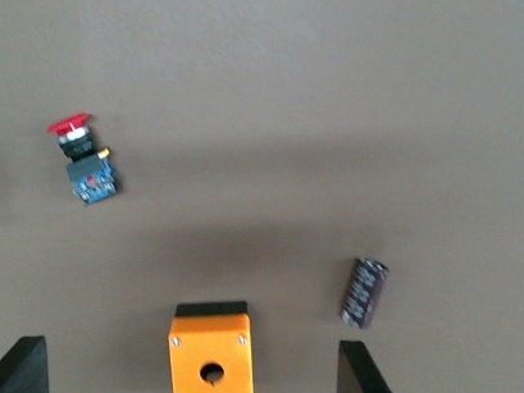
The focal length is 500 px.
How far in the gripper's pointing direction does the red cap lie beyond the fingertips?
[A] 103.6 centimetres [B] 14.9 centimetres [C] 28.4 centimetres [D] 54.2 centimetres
C
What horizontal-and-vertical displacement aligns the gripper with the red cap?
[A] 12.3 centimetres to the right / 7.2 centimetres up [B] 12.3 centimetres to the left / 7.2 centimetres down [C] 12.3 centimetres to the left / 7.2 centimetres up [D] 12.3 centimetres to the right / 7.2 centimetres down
C
